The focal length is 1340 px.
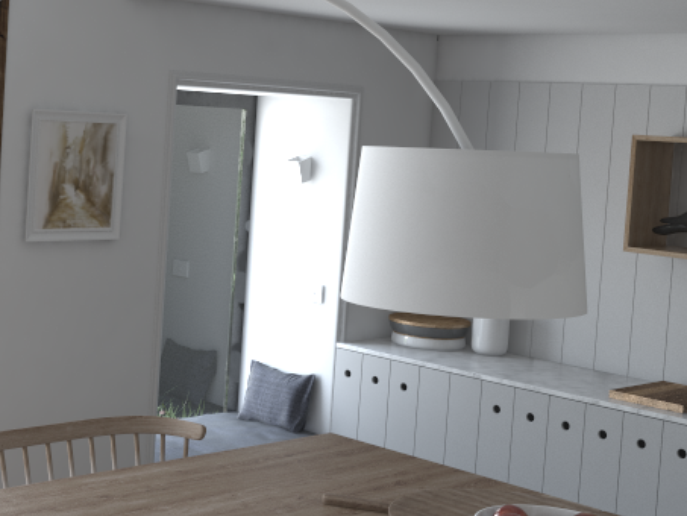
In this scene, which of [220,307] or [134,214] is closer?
[134,214]

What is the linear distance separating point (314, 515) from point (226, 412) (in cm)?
306

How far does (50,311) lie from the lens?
4787 millimetres

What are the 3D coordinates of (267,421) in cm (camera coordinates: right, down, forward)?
(-34, 73, 611)

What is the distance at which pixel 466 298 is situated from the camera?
237 centimetres

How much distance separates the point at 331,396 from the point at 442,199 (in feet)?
12.3

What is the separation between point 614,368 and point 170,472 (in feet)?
8.79

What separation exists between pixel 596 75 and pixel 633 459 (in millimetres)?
1645

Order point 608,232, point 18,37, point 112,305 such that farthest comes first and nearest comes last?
point 608,232
point 112,305
point 18,37

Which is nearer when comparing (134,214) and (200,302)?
(134,214)

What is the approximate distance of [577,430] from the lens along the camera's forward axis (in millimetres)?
5267

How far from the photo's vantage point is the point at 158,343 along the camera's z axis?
519 cm

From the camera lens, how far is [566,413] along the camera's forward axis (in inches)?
208

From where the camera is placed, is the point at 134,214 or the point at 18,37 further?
the point at 134,214

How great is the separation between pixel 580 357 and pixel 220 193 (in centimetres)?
173

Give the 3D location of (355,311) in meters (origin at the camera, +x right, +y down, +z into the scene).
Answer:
(0.05, 0.24, 6.10)

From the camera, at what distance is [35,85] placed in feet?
15.1

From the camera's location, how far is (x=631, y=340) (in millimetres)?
5746

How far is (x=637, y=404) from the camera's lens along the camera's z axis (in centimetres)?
518

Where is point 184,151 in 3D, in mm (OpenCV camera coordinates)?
(-715, -481, 5997)

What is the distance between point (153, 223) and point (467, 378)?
144cm

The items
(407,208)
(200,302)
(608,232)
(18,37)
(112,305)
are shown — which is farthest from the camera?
(200,302)

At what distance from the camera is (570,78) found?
589cm
